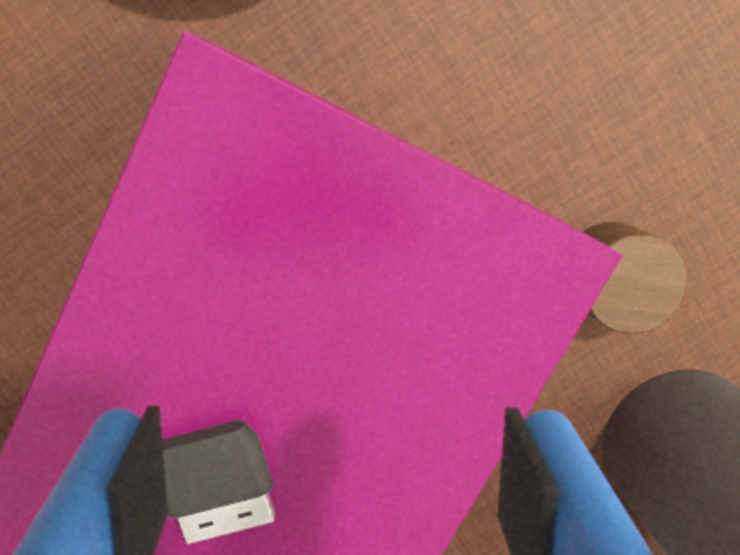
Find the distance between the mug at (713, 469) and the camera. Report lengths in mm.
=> 267 millimetres.
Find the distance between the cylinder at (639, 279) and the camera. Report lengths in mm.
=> 289 millimetres.
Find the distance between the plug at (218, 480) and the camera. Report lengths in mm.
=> 244 millimetres.
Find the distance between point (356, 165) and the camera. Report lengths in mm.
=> 233 millimetres.
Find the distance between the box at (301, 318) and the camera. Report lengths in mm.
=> 243 millimetres.
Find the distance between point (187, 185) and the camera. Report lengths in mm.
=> 230 millimetres.
